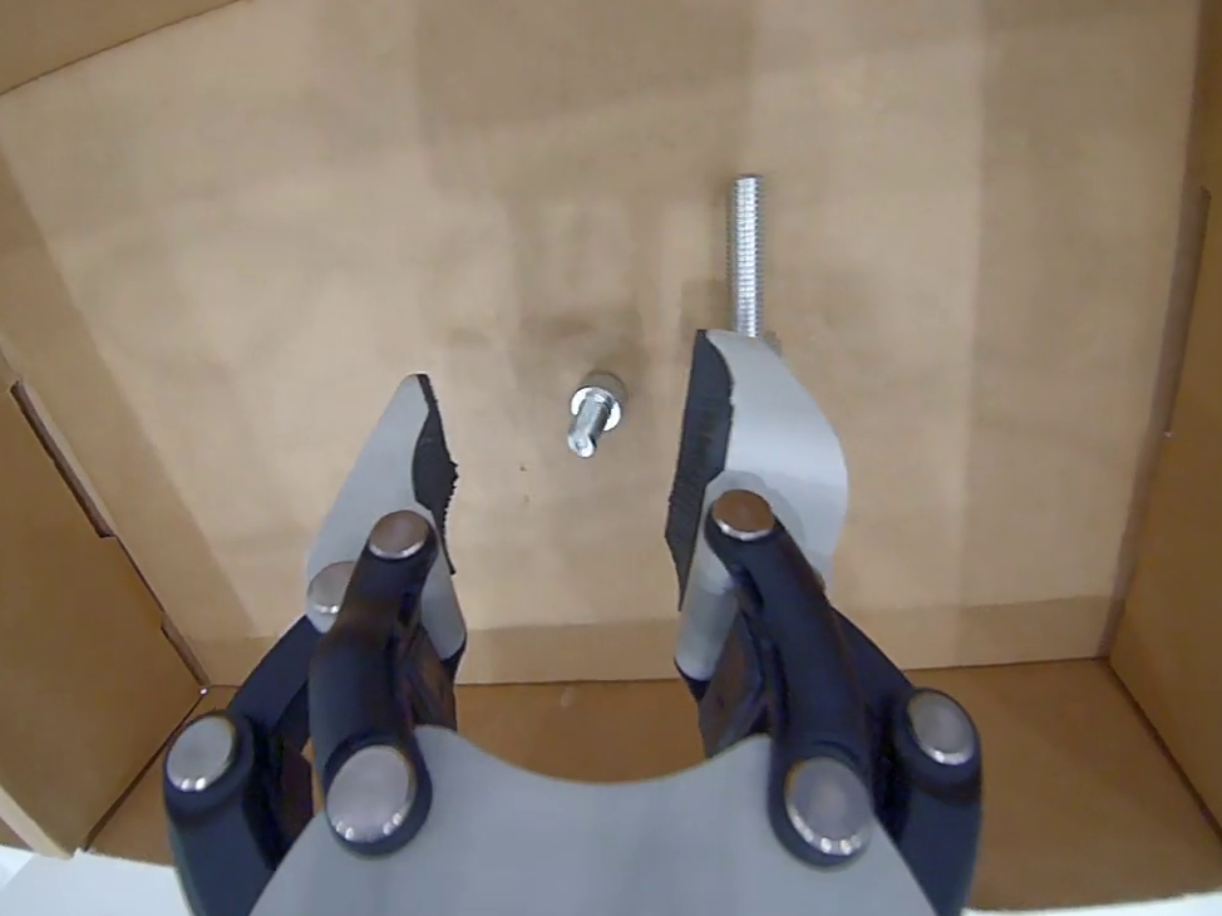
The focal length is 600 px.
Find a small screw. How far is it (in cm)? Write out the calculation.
Pixel: (595, 402)
Edges: (569, 448), (617, 377)
Apparent size = sqrt((617 - 569)^2 + (448 - 377)^2) = 86 px
Real size ≈ 2.1 cm
Depth = focal length * real size / apparent size = 600 * 2.1 / 86 = 14.7 cm
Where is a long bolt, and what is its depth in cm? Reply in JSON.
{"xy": [745, 190], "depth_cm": 12.0}
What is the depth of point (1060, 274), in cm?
12.2
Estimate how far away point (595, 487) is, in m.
0.162
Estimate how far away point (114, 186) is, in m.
0.146
